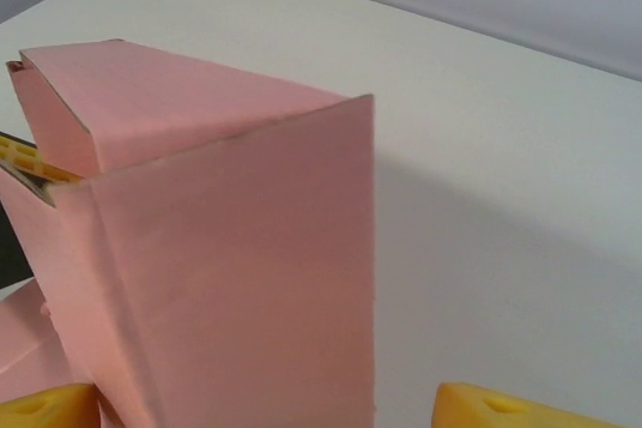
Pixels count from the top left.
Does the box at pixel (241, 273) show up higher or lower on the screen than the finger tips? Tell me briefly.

In the 2D image, the box at pixel (241, 273) appears higher than the finger tips.

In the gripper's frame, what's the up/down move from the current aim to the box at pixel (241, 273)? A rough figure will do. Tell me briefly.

35 millimeters up in the wrist view.

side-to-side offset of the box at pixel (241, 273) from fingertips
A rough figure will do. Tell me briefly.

From here, 5 millimeters to the left.

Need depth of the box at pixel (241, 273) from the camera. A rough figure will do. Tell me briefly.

Estimated at 72 millimeters.

